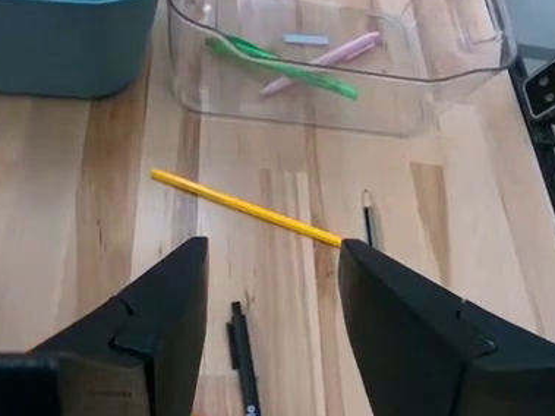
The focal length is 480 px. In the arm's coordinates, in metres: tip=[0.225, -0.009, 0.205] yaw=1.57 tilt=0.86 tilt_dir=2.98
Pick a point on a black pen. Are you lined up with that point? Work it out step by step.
Black pen: pixel (246, 374)
Where the gripper would land if lowered straight down: (192, 372)
Offset right in the picture ≈ 0.034 m
Offset up in the picture ≈ -0.001 m
Picture right, in the arm's axes = (cos(yaw), sin(yaw)) = (cos(1.57), sin(1.57)) = (0.001, 1.000)
Picture up, in the arm's axes = (-sin(yaw), cos(yaw)) = (-1.000, 0.001)
Move = offset right × picture right + offset up × picture up = 0.034 × (0.001, 1.000) + (-0.001) × (-1.000, 0.001) = (0.001, 0.034) m
New position = tip + move = (0.225, -0.009) + (0.001, 0.034) = (0.226, 0.025) m
Length of the move = √(0.001² + 0.034²) = 0.034 m
Lined up (within 0.02 m)? 0.034 ≥ 0.02, so no
